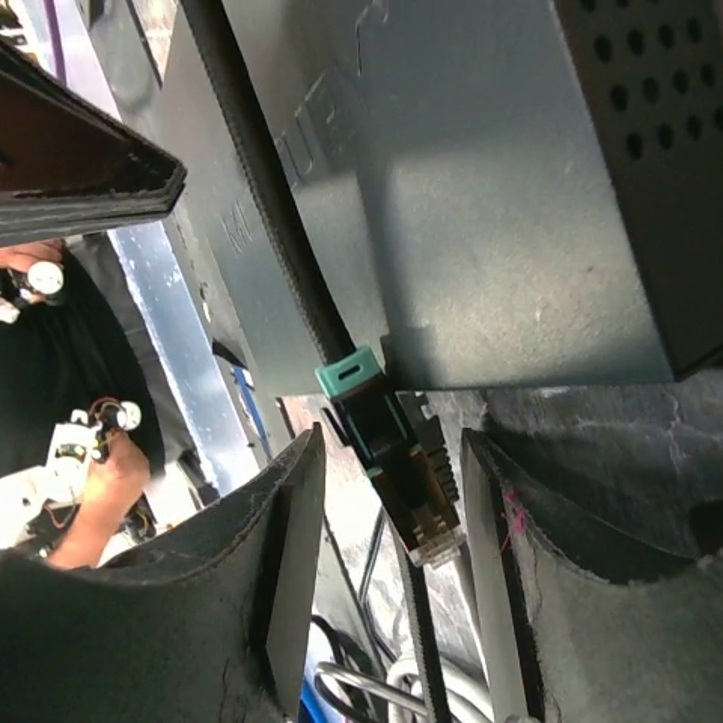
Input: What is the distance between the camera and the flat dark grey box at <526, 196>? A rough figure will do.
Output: 7 cm
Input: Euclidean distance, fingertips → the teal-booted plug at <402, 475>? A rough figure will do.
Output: 4 cm
